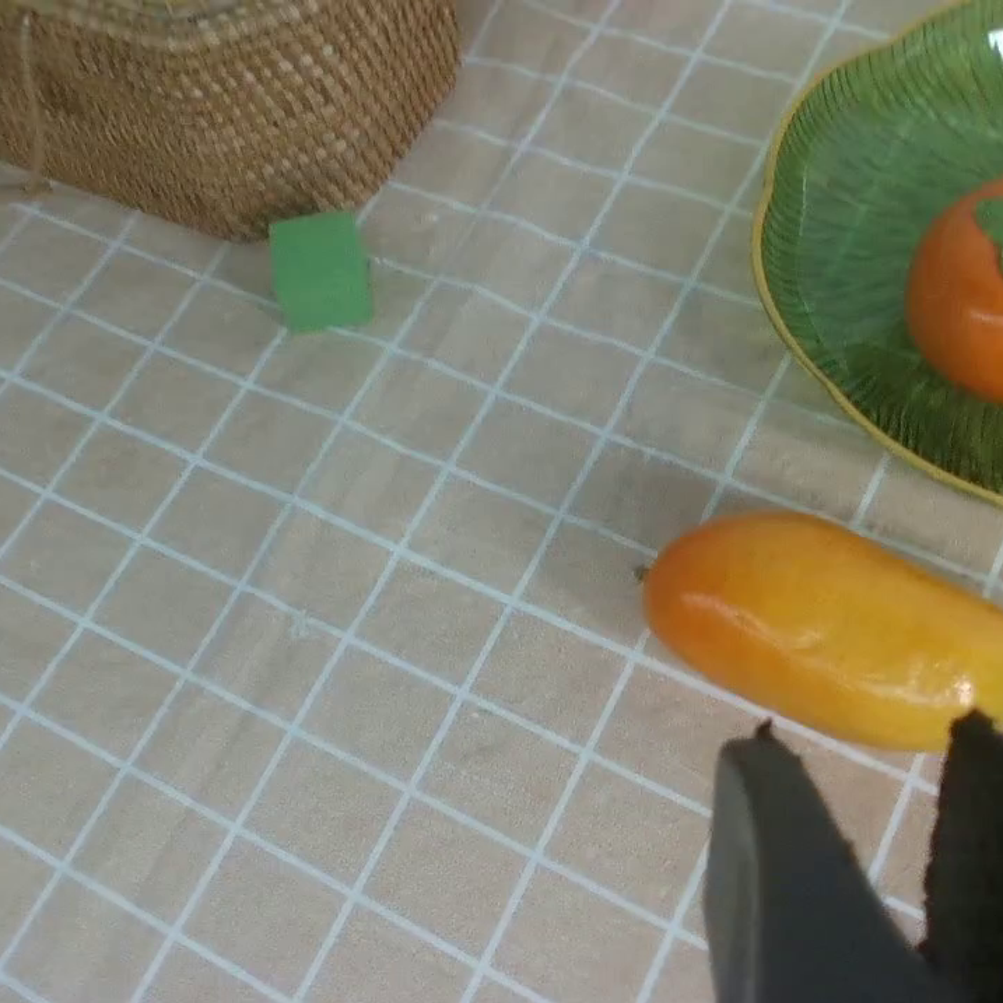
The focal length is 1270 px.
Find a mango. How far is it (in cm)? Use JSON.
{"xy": [834, 644], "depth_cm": 39.4}
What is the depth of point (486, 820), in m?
0.439
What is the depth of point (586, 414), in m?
0.506
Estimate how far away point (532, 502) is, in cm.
49.2
